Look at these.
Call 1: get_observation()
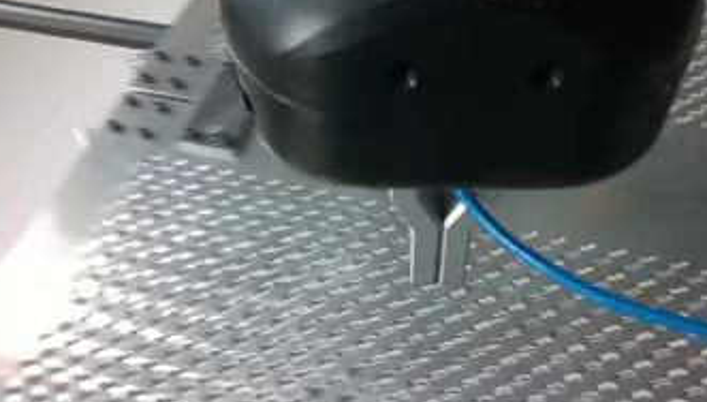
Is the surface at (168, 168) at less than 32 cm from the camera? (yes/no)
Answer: No.
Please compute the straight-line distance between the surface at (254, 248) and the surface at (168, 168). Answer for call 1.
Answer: Roughly 11.4 cm.
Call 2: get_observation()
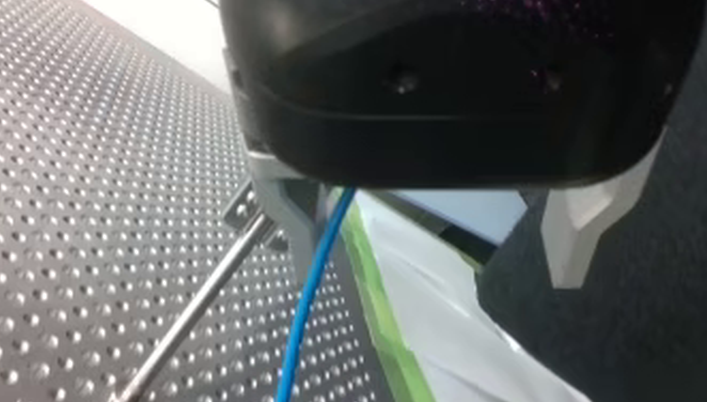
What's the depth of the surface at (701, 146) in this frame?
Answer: Looks like 83.4 cm.
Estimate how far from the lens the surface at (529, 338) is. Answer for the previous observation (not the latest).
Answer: Roughly 41.0 cm from the viewpoint.
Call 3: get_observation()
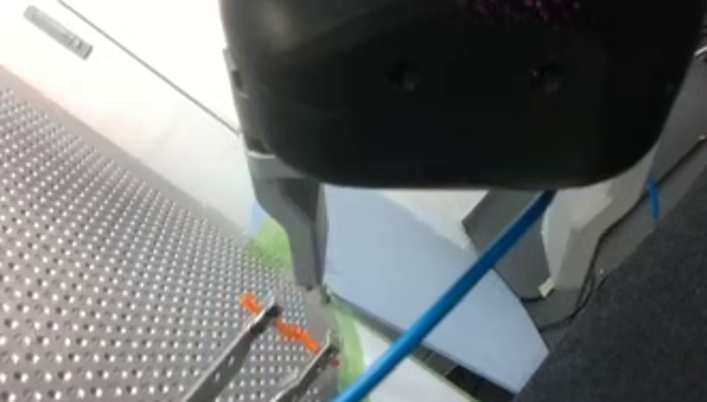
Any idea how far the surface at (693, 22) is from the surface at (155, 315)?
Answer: The distance is about 49.1 cm.
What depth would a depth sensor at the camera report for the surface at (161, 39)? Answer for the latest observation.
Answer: It's roughly 122.7 cm from the lens.
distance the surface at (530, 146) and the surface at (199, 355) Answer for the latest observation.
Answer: Best guess: 46.2 cm.
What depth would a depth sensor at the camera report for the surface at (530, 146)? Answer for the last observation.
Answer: It's roughly 8.7 cm from the lens.
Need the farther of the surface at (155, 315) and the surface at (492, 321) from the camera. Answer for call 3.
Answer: The surface at (492, 321) is further.
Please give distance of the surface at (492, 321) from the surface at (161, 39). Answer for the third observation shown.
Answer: Approximately 80.0 cm.
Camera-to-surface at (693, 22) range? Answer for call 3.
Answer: Maybe 7.9 cm.
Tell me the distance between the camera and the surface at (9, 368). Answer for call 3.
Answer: Depth: 35.9 cm.
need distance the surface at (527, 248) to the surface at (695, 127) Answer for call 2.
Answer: About 27.7 cm.
